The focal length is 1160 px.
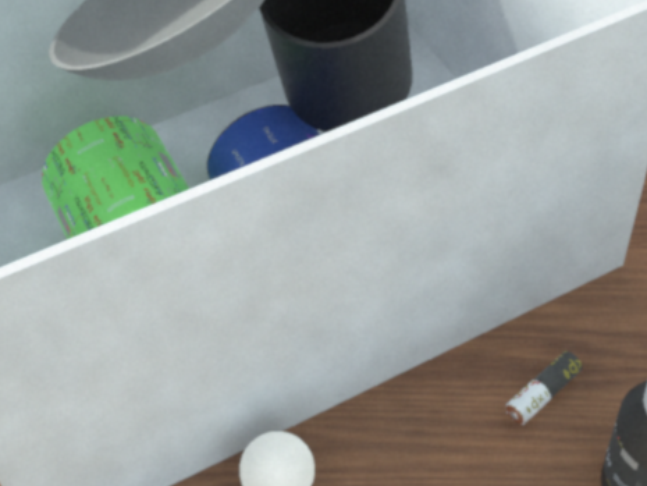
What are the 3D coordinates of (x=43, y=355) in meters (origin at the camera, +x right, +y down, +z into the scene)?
(-0.122, 0.049, 0.507)

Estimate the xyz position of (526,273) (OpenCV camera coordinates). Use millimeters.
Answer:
(117, 18, 665)

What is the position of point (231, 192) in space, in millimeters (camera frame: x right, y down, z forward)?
(-39, -21, 488)

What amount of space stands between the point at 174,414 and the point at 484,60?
327 mm

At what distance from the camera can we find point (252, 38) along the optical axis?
79.0 centimetres

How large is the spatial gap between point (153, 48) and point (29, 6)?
0.16 metres

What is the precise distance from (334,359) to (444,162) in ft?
0.46

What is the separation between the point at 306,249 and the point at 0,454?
171 mm

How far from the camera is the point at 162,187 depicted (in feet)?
2.21

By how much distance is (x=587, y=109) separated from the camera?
573 mm

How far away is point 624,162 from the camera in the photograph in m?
0.63

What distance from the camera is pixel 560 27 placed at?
0.66 meters

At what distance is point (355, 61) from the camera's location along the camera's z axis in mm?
631

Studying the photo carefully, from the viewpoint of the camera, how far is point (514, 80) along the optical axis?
20.73 inches

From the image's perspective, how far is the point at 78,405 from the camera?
1.793 feet

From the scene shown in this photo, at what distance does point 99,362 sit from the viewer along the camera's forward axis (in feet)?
1.74
